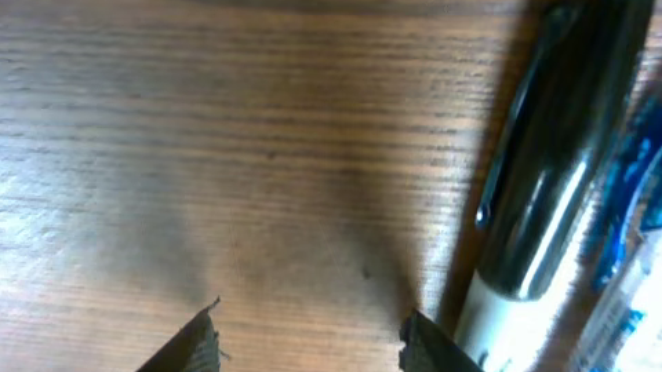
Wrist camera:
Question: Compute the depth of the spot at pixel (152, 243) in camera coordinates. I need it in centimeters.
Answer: Approximately 9.6 cm.

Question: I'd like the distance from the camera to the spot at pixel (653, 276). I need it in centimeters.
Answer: Approximately 8.1 cm.

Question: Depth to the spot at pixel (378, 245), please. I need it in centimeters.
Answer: Approximately 9.2 cm.

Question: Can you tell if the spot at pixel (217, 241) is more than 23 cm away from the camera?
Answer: Nope.

